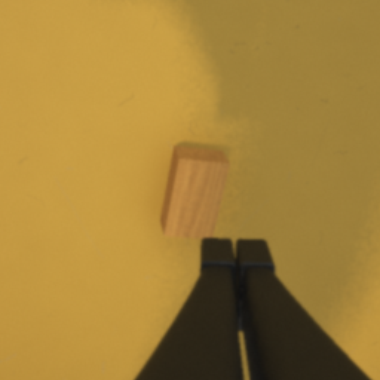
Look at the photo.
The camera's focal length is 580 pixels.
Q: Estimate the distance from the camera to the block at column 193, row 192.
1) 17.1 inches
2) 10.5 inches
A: 2)
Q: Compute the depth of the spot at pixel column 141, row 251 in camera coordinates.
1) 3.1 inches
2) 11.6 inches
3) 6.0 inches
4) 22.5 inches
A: 2)
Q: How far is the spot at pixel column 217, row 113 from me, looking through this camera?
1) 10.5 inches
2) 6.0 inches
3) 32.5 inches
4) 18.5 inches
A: 1)
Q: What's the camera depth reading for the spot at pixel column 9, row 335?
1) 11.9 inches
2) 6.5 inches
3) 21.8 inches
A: 1)
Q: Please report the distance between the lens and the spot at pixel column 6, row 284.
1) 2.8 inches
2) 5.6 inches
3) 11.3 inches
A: 3)
